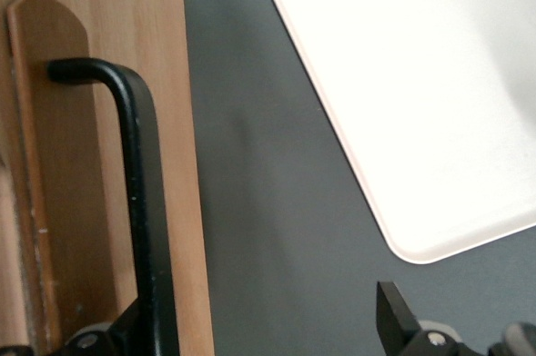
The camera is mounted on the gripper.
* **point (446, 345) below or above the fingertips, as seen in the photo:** below
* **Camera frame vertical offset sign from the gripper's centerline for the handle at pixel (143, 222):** up
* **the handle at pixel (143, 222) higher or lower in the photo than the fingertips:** higher
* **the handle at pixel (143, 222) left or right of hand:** left
